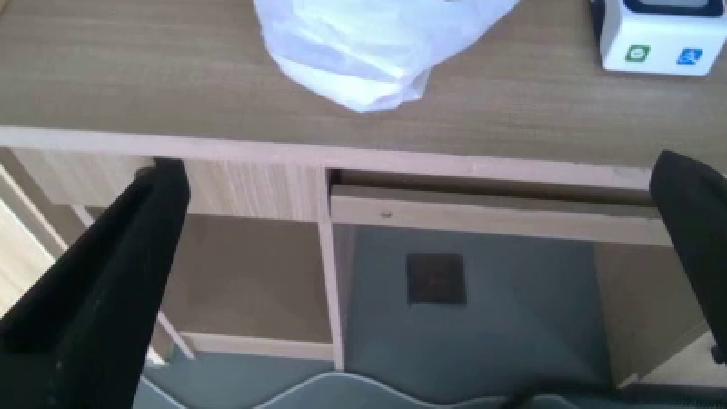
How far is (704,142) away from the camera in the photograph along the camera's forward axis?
0.495m

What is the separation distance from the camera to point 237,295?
1.050 m

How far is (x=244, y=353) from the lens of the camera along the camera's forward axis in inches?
43.75

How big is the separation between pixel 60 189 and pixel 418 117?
1.192 ft

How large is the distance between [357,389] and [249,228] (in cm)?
35.7

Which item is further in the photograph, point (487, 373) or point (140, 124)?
point (487, 373)

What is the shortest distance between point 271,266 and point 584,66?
69.8 centimetres

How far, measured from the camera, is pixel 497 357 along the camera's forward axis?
1.116 m

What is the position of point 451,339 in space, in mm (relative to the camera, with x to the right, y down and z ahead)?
(169, 256, 1132)

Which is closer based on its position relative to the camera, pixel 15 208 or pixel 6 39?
pixel 6 39

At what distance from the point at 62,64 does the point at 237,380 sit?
2.350ft

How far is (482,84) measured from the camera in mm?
523

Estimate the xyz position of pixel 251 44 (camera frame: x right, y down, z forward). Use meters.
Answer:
(-0.101, -0.145, 0.543)

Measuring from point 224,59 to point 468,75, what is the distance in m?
0.217

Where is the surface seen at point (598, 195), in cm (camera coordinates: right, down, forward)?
(22.7, -0.8, 57.2)

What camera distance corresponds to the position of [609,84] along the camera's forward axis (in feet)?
1.727

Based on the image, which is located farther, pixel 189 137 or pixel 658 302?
pixel 658 302

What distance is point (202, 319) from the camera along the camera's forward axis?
1.026m

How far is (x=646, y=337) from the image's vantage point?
3.149 feet

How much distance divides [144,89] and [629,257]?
0.872m

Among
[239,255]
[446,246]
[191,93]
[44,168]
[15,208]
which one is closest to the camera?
[191,93]

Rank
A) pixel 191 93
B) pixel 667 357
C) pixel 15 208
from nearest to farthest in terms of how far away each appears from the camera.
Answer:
pixel 191 93 < pixel 15 208 < pixel 667 357

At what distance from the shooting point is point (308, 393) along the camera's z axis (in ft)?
3.527
